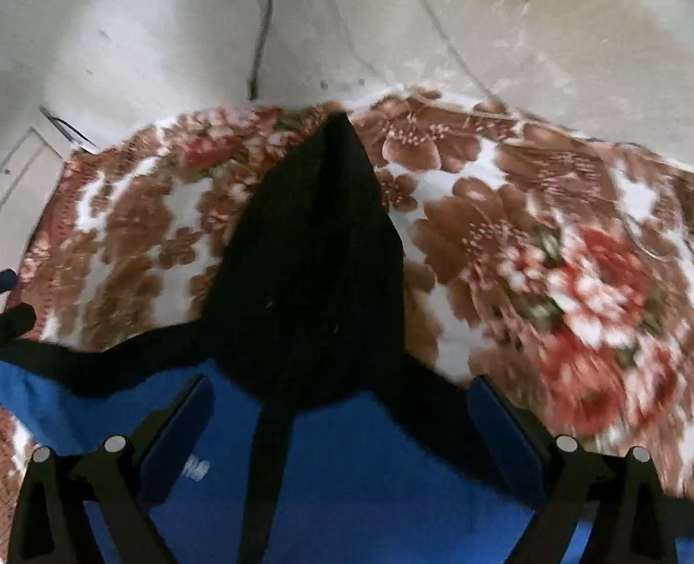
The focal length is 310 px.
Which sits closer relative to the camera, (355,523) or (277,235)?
(355,523)

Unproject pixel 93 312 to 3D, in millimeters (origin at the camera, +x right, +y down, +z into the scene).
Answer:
(-434, 47, 403)

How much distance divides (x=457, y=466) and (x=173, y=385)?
32.6 centimetres

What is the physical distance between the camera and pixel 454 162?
39.5 cm

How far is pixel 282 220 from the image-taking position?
0.36 meters

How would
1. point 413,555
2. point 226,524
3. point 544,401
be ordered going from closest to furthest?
1. point 413,555
2. point 226,524
3. point 544,401

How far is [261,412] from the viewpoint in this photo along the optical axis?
30.0 centimetres

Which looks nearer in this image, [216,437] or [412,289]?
[216,437]

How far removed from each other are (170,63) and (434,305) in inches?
25.43

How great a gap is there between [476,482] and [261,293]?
31.2 centimetres

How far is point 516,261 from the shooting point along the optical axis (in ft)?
1.16

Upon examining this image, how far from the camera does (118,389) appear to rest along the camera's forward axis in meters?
0.32

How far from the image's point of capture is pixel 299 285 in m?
0.34

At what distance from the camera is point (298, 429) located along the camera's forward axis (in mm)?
290

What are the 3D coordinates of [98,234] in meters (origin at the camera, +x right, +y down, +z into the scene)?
(-0.514, -0.105, 0.492)

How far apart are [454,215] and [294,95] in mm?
353

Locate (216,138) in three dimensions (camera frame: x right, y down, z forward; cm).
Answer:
(-23.4, -26.0, 48.6)

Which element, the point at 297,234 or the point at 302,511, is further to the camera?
the point at 297,234

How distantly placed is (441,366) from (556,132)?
37.0 centimetres

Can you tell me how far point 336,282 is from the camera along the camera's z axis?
1.110 ft

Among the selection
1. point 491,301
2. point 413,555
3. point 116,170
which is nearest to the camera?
point 413,555

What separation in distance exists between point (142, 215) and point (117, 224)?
0.258ft

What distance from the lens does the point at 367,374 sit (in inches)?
11.94
